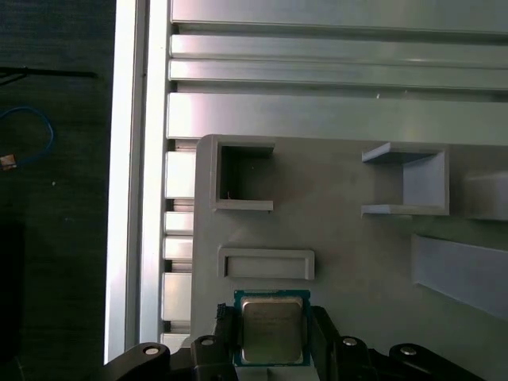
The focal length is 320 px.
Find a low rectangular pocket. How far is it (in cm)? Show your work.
Location: (265, 265)
Endpoints: (217, 262), (314, 265)
Span in the image = √((314 - 217)² + (265 - 262)²) = 97 px
Actual span ≈ 5.8 cm
Distance from the camera = focal length × actual span / span in the image = 320 × 5.8 / 97 = 19.1 cm
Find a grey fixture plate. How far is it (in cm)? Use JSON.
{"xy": [357, 253], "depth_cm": 20.1}
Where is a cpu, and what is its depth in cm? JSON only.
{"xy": [272, 326], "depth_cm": 14.7}
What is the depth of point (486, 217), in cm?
18.7
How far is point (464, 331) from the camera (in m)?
0.202
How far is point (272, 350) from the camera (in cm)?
14.6
